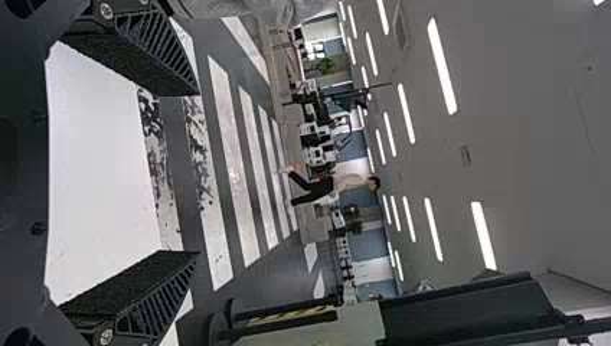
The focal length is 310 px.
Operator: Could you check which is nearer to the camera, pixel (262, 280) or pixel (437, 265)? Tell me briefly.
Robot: Closer: pixel (262, 280)
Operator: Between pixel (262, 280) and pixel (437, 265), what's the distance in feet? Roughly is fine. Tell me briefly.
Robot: Roughly 14 feet in a straight line.
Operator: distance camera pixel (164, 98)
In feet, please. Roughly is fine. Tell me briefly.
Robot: The depth is 7 feet.
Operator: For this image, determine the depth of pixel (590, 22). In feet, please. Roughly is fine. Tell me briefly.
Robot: It's 6 feet away.
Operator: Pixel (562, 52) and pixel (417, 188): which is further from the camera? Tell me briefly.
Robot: I think pixel (417, 188).
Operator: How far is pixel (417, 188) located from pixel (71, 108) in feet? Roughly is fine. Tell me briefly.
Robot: About 23 feet.
